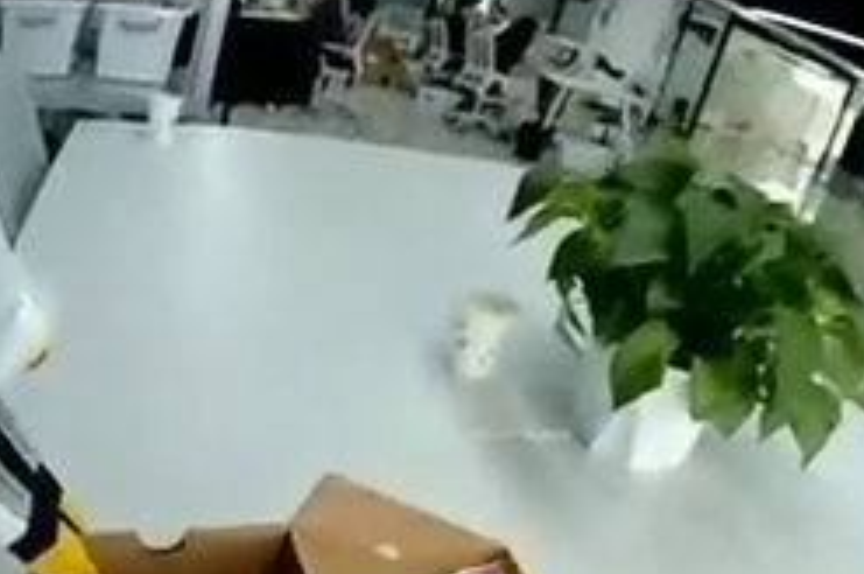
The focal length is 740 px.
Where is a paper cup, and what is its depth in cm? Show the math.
Pixel: (484, 320)
Edges: (462, 375), (494, 294)
Size in the image = √((494 - 462)² + (375 - 294)²) = 87 px
Actual size ≈ 9.4 cm
Depth = focal length × actual size / size in the image = 740 × 9.4 / 87 = 80.0 cm
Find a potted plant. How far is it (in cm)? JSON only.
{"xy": [722, 320], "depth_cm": 62.4}
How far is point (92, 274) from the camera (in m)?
0.735
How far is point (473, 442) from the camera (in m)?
0.699
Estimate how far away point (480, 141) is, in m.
5.154
